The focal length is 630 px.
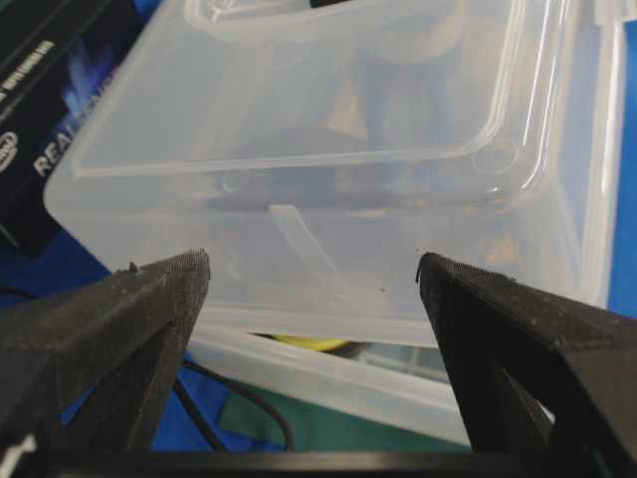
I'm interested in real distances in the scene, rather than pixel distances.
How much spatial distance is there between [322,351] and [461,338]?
0.161 metres

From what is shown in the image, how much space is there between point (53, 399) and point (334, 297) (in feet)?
0.622

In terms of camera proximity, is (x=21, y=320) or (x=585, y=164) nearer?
(x=21, y=320)

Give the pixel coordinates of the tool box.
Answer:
[328, 149]

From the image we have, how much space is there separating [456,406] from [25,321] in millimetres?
190

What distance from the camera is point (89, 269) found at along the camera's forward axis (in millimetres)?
363

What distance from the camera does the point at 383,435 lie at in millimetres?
304

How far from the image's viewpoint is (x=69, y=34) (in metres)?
0.271

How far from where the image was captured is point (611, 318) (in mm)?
104

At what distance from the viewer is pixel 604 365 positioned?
0.089 meters

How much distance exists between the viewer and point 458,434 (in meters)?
0.280

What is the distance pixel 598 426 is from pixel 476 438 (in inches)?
1.65

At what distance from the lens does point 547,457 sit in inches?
3.68

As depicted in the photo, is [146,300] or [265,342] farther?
[265,342]

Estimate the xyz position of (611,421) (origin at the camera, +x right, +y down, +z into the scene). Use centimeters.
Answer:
(4.2, 2.6, 8.6)

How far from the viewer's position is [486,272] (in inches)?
5.35

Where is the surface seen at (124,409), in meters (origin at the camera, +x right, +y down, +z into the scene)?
(-0.037, 0.035, 0.127)

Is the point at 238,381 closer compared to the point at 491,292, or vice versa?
the point at 491,292
